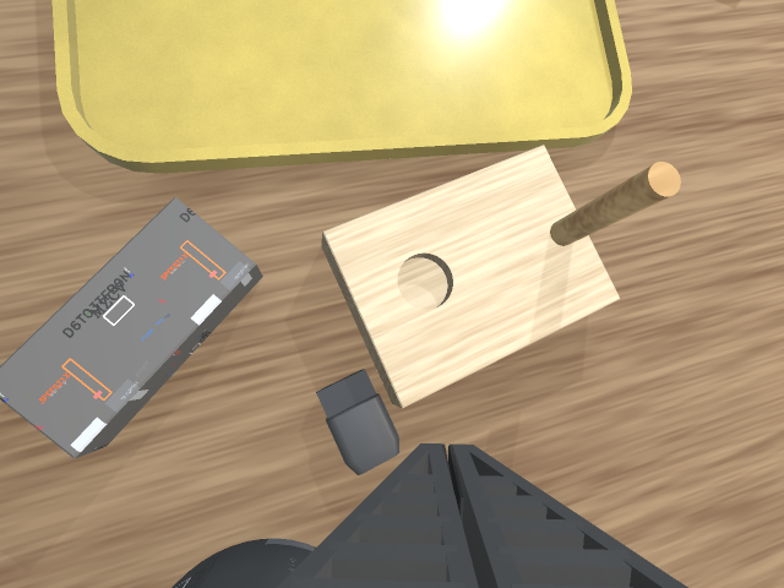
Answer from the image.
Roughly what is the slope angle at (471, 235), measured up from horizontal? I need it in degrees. 0 deg
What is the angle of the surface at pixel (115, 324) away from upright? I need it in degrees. 90 deg
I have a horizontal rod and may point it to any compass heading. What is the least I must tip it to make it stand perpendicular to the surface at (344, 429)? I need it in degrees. 88 deg
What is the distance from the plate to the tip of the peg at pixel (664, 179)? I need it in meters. 0.059 m
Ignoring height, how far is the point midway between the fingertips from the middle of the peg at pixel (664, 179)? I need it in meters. 0.108 m
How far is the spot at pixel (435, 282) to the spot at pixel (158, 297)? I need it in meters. 0.106 m
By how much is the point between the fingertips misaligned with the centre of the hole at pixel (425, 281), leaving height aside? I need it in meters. 0.056 m
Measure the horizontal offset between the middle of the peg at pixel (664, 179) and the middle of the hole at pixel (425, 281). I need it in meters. 0.065 m
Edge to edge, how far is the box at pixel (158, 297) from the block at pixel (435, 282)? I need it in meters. 0.028 m
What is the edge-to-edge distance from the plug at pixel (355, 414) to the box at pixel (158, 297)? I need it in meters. 0.049 m
